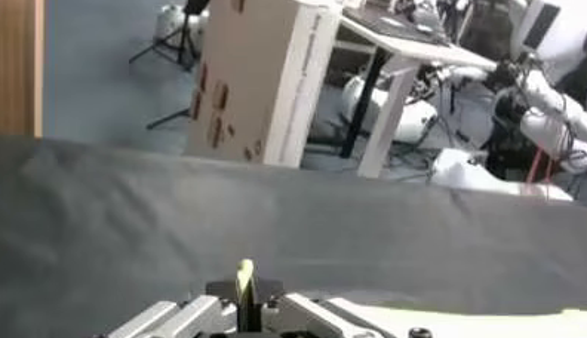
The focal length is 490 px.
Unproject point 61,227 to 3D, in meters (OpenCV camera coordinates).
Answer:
(-0.177, 0.045, 0.351)

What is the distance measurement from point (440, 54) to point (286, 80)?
524 mm

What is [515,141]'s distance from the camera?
2.260 m

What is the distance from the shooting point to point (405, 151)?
2.985m

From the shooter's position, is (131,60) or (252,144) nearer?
(252,144)

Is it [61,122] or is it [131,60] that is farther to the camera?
[131,60]

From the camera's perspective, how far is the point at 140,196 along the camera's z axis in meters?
0.416

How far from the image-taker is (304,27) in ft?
3.632

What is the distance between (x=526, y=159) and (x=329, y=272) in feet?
6.855

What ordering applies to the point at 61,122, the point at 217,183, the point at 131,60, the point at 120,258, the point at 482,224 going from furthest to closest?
the point at 131,60
the point at 61,122
the point at 482,224
the point at 217,183
the point at 120,258

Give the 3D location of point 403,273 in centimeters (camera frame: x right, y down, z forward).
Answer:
(9.3, 9.0, 43.4)

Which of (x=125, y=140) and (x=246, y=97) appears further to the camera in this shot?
(x=125, y=140)

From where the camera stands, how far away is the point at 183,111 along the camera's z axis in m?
2.593

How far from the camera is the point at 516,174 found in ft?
7.486

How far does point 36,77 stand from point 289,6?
22.47 inches

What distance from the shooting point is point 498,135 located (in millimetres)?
2355

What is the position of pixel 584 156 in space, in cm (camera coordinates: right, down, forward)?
(117.5, -5.1, 216.2)

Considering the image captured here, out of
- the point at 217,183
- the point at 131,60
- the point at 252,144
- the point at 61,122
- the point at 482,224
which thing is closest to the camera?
the point at 217,183

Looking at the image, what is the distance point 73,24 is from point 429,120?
2676 mm

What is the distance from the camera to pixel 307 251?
42.0cm

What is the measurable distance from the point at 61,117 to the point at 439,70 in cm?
176.7

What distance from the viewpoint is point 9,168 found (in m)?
0.396

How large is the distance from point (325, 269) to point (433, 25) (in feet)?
8.475
